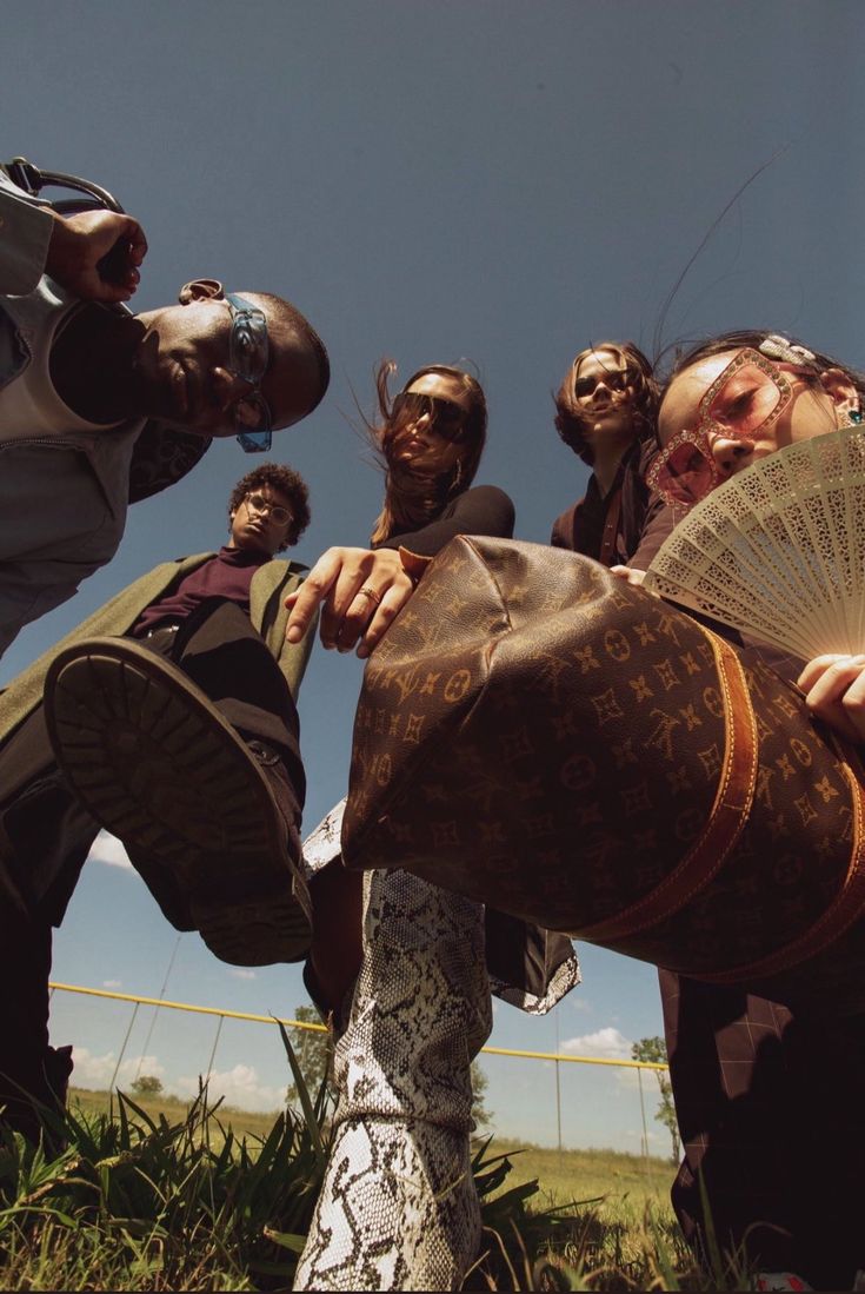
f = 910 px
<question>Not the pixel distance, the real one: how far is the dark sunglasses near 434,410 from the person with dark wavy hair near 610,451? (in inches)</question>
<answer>The 3D distance between the dark sunglasses near 434,410 and the person with dark wavy hair near 610,451 comes to 13.4 in.</answer>
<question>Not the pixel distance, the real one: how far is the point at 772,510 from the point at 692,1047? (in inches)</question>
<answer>The 3D distance between the point at 772,510 and the point at 692,1047 comes to 30.2 in.</answer>
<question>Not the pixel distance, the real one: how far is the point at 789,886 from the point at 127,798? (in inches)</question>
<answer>The 3D distance between the point at 789,886 and the point at 127,798 comes to 28.9 in.</answer>
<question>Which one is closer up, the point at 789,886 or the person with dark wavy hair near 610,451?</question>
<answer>Comparing the point at 789,886 and the person with dark wavy hair near 610,451, the smaller distance from the camera belongs to the point at 789,886.</answer>
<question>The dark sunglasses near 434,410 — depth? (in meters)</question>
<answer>The z-distance from the camera to the dark sunglasses near 434,410 is 1.741 m.</answer>
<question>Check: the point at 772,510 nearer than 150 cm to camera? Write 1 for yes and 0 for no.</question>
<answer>1</answer>
